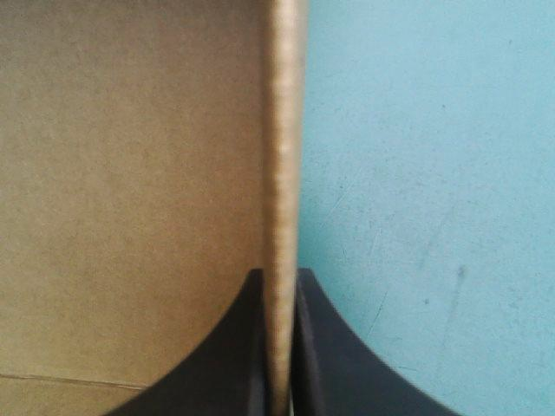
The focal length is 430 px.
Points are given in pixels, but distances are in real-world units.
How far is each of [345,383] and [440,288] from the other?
0.312 meters

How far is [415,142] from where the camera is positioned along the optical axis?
0.381 meters

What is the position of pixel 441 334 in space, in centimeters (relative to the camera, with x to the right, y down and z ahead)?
(13.1, 11.7, 34.2)

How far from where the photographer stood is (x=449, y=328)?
343 millimetres

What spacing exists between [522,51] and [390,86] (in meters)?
0.119

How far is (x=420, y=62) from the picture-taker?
15.65 inches

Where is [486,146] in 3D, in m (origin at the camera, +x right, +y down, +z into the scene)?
(0.182, -0.035, 0.373)

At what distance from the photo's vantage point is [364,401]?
0.063 meters

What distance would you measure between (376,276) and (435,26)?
0.238 metres

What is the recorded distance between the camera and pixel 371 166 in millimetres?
381

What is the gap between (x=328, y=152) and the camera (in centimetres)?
38.8

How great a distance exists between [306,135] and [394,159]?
3.19 inches

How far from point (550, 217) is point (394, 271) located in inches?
5.28

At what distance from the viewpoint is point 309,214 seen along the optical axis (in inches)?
14.86

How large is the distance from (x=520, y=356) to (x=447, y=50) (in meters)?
0.266

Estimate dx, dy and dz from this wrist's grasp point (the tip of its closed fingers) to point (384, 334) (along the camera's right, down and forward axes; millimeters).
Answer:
(86, 86, 225)

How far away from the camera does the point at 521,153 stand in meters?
0.369

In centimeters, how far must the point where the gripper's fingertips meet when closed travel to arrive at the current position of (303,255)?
24.9

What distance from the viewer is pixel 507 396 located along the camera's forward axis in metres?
0.327

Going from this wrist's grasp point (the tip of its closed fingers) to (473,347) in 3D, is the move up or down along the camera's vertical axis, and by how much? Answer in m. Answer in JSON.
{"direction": "down", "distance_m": 0.093}

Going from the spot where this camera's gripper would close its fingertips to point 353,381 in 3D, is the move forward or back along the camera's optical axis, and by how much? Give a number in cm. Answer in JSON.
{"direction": "back", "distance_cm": 5.4}

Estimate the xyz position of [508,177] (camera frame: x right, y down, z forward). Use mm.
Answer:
(196, -9, 365)
